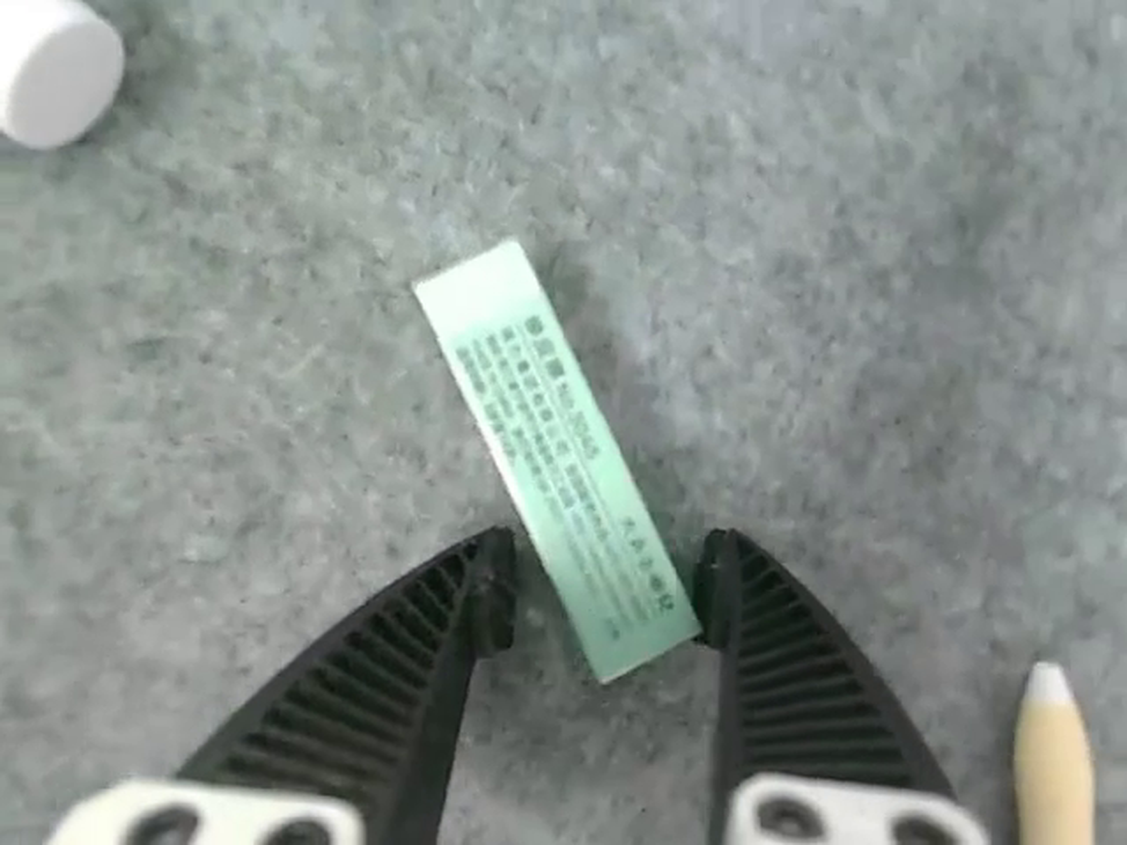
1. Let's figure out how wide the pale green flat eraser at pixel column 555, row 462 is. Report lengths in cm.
1.7 centimetres
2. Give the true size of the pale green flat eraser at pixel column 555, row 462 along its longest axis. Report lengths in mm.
65 millimetres
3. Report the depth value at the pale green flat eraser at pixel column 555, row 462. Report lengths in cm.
11.6 centimetres
